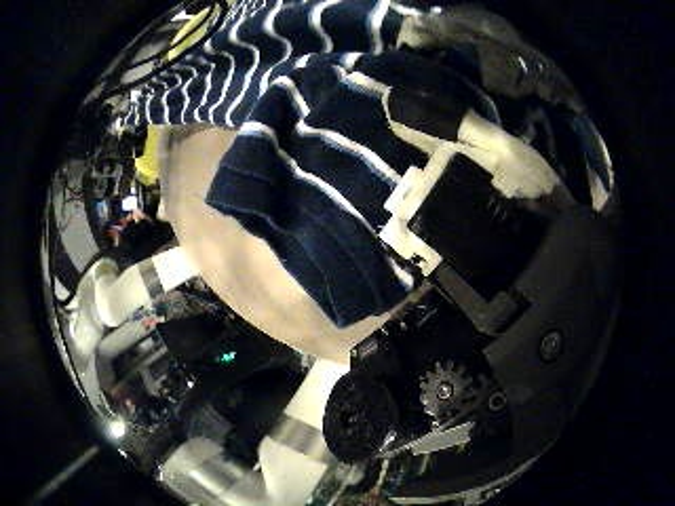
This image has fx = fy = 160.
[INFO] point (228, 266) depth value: 16.8 cm
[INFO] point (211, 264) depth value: 19.1 cm
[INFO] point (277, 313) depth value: 15.6 cm
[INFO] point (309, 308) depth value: 13.2 cm
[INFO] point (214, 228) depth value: 15.7 cm
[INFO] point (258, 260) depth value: 13.8 cm
